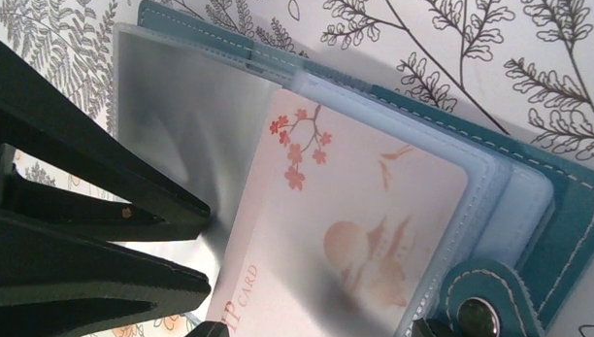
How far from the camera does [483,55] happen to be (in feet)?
0.30

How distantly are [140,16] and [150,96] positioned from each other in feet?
0.13

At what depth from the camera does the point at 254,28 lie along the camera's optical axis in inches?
5.34

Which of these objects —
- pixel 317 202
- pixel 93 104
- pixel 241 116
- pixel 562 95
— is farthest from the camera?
pixel 93 104

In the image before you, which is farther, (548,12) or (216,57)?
(216,57)

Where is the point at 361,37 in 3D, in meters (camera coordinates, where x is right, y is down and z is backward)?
(0.017, -0.034, -0.111)

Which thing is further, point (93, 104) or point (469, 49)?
point (93, 104)

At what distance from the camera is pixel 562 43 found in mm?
82

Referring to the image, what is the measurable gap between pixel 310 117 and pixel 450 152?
3.6cm

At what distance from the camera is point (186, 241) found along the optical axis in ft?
0.50

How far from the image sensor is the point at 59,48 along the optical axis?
0.734ft

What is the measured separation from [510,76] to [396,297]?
54 mm

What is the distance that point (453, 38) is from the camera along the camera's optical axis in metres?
0.10

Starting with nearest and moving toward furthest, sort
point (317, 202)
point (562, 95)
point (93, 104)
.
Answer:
point (562, 95), point (317, 202), point (93, 104)

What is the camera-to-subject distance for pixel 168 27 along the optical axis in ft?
0.54

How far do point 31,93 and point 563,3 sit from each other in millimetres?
124

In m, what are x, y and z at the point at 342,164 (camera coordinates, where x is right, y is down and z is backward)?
(0.011, -0.001, -0.099)

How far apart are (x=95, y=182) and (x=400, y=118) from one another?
0.09 m

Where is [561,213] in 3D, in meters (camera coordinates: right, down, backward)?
(0.052, 0.009, -0.078)

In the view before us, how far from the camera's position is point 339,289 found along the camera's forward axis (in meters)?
0.10

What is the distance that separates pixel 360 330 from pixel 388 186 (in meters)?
0.04

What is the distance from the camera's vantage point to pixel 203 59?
13.6 centimetres

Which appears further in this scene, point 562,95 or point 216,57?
point 216,57
